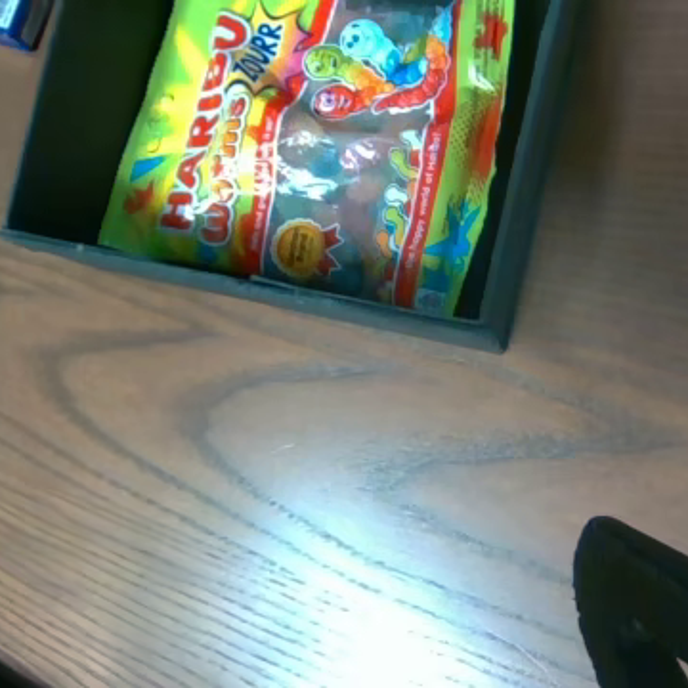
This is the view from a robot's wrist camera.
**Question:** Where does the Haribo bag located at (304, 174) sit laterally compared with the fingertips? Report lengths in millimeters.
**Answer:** Right: 16 millimeters

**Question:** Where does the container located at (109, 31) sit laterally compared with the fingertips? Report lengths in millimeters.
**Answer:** Left: 74 millimeters

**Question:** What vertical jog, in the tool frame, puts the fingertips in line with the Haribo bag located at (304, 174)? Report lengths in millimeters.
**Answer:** Up: 25 millimeters

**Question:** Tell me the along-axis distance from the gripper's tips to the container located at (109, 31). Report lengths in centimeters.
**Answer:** 25.0 centimeters

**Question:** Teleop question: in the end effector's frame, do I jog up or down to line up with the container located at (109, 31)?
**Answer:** Up

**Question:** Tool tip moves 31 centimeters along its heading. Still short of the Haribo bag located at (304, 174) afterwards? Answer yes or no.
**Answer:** No

